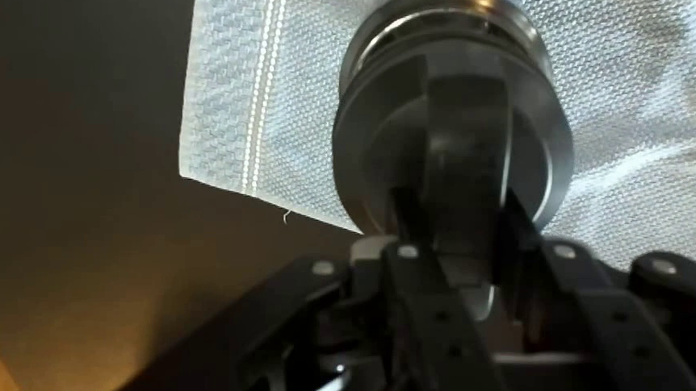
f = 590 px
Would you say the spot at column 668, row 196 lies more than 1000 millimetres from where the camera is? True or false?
false
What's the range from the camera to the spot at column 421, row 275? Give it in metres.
about 0.122 metres
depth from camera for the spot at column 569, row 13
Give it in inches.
about 15.6 inches
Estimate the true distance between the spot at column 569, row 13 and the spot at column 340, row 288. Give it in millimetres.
about 341 millimetres
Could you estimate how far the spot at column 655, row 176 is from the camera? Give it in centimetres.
about 43.9 centimetres
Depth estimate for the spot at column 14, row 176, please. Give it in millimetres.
about 523 millimetres
